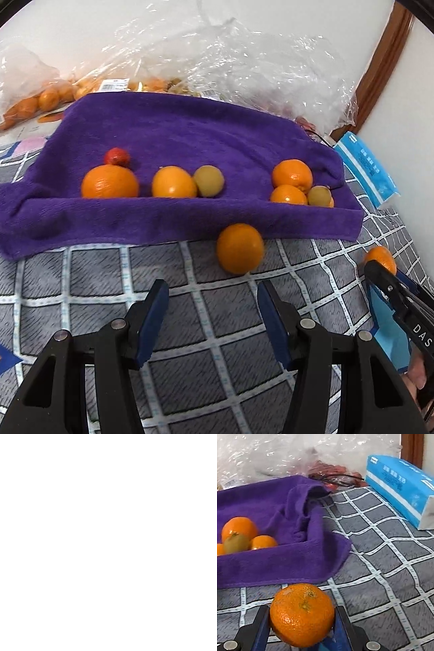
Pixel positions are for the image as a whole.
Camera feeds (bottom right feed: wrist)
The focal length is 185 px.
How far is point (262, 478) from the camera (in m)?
0.330
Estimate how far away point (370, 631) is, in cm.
12.7
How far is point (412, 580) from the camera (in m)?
0.150
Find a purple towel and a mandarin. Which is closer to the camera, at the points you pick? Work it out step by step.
Purple towel: at (226, 515), depth ≈ 29.0 cm
Mandarin: at (302, 615), depth ≈ 10.1 cm
Comparison: 10.1 < 29.0
Answer: mandarin
